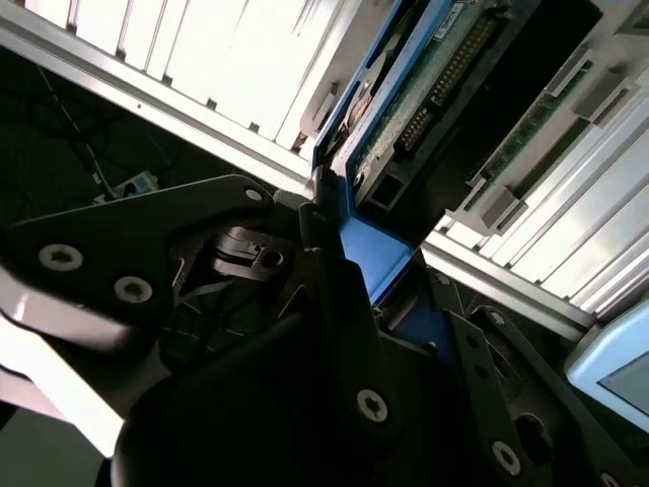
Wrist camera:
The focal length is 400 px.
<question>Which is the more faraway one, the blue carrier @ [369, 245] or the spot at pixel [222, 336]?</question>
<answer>spot at pixel [222, 336]</answer>
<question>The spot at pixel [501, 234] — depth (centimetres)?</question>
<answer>35.0</answer>
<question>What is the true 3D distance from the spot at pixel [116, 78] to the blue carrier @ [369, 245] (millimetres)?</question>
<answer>306</answer>
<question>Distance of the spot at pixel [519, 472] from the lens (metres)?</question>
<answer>0.070</answer>
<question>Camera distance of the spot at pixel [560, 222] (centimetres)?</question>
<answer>37.2</answer>
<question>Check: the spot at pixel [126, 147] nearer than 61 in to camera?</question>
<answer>yes</answer>
